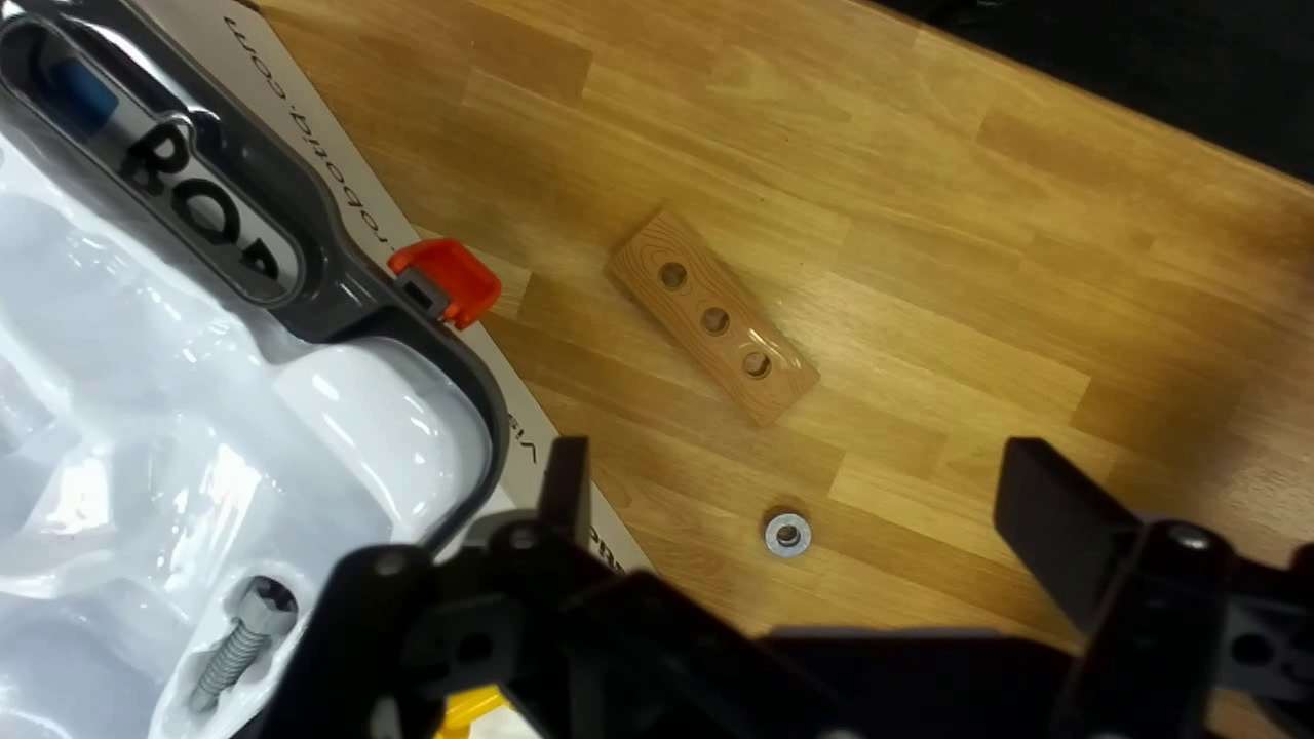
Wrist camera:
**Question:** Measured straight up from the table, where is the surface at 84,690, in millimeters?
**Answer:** 143

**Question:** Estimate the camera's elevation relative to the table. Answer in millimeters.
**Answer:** 380

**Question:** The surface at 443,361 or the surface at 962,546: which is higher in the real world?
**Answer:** surface at 443,361

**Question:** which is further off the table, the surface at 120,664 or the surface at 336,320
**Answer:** surface at 336,320

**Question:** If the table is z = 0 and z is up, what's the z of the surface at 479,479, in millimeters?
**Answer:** 149

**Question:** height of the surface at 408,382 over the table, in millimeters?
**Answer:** 164

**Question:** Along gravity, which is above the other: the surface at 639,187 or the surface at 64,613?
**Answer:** surface at 64,613

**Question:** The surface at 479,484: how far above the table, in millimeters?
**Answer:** 151

